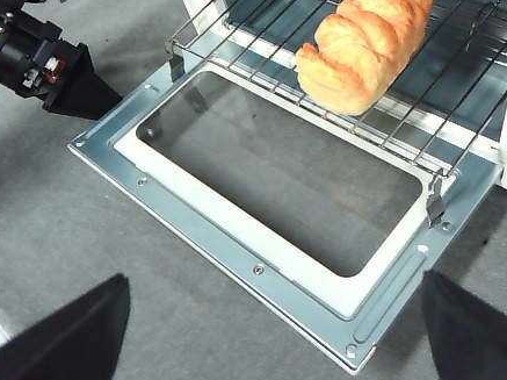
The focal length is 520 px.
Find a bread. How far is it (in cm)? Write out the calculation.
Pixel: (370, 40)
Edges: (337, 12), (404, 67)
Size in the image = √((404 − 337)² + (67 − 12)²) = 87 px
Actual size ≈ 5.7 cm
Distance = focal length × actual size / size in the image = 520 × 5.7 / 87 = 34.1 cm
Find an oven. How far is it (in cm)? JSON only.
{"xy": [326, 210], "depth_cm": 40.5}
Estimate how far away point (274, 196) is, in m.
0.425
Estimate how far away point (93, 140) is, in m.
0.444
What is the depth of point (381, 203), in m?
0.399
